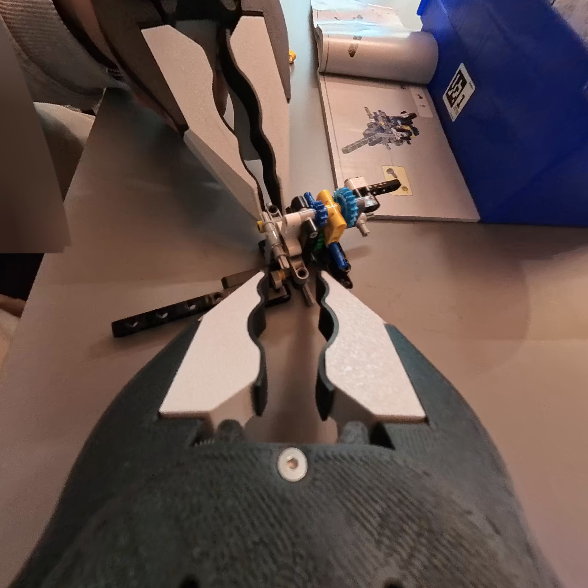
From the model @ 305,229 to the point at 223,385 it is 3.6 inches.
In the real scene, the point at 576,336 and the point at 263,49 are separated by 11.5 inches, point to point.
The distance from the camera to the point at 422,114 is 10.5 inches.
